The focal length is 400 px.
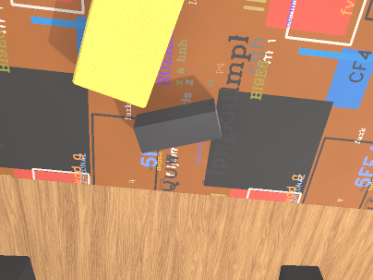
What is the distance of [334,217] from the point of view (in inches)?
54.10

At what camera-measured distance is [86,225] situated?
1.404 m

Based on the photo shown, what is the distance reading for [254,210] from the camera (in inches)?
53.59

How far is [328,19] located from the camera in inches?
14.99

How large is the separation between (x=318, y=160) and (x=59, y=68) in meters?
0.302

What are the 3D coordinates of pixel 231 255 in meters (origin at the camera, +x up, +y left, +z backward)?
(-0.436, -0.169, -1.471)

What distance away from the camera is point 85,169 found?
46.9cm

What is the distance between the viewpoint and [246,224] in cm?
139.5

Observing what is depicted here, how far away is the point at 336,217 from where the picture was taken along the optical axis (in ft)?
4.508

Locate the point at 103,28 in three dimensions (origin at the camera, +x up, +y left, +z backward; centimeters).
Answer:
(9.6, 7.2, -35.4)

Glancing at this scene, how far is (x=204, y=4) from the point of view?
37.6cm

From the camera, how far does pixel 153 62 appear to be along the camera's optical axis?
0.368 meters

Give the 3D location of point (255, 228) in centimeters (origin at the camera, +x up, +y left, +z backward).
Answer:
(-31.9, -24.7, -140.3)
